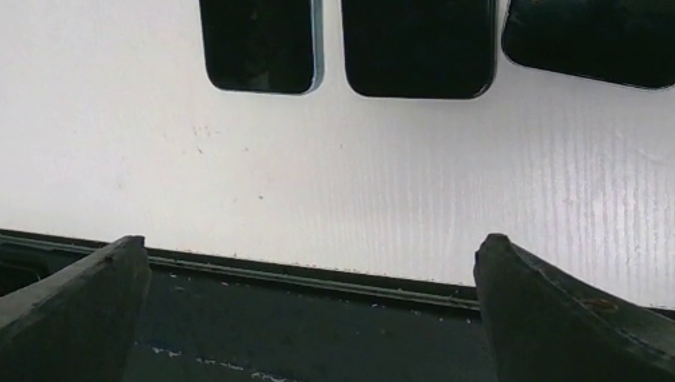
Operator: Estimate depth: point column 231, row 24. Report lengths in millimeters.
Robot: Seen from the camera, point column 231, row 24 lies at a depth of 304 millimeters.
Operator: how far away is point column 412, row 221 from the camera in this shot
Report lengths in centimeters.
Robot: The estimated depth of point column 412, row 221 from the camera is 29.9 centimeters.
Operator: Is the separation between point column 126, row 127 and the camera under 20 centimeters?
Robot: No
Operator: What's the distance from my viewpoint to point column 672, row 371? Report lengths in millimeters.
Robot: The camera is separated from point column 672, row 371 by 68 millimeters.
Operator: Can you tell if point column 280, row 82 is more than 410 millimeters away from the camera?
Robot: No
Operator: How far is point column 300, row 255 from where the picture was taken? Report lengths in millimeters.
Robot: Relative to the camera, point column 300, row 255 sits at a depth of 340 millimeters.
